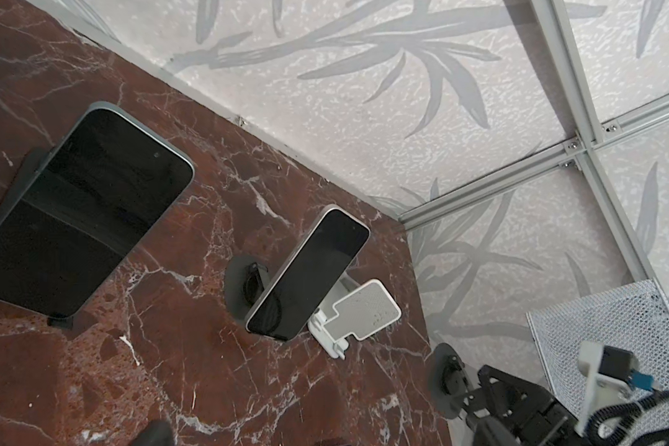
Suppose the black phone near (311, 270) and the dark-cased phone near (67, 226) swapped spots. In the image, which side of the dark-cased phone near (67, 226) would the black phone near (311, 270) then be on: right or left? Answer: Left.
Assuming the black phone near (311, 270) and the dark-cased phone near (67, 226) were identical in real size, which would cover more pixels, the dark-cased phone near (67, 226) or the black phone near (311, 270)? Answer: The dark-cased phone.
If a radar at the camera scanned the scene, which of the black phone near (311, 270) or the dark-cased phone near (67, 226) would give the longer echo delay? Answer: The black phone.
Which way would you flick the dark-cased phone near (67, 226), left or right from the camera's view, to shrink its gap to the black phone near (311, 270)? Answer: Right.
